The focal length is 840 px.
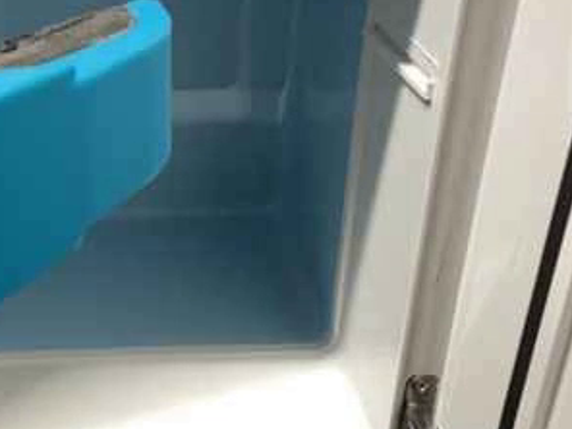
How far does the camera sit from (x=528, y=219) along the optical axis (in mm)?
266

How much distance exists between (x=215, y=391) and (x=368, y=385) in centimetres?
6.8

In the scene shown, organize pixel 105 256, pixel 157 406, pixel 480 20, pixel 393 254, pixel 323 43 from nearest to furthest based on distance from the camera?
pixel 480 20 < pixel 393 254 < pixel 157 406 < pixel 323 43 < pixel 105 256

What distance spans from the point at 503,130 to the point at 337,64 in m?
0.14

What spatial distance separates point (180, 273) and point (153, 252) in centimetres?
2.6

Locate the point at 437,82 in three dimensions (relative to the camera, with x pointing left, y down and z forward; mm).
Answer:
(-48, -43, 278)

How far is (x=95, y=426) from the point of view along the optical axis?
14.04 inches

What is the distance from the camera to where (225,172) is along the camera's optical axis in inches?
19.82

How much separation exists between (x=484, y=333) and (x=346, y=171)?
0.11 m

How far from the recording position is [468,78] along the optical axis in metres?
0.27

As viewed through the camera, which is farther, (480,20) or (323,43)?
(323,43)

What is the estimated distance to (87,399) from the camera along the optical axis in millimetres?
370

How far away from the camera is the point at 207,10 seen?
45.5 centimetres

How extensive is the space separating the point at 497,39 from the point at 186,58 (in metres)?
0.24

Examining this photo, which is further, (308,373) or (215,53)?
(215,53)

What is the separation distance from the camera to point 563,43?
24.2 centimetres

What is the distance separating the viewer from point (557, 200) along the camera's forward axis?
0.26 m

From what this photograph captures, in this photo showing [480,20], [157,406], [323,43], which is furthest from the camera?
[323,43]

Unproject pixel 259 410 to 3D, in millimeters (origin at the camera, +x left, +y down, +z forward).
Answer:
(12, 86, 374)

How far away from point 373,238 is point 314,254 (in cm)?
9.2

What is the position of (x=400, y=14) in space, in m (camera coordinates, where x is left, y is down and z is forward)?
(-0.041, -0.072, 0.307)

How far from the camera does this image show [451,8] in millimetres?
266

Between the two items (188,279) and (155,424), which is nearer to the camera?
(155,424)
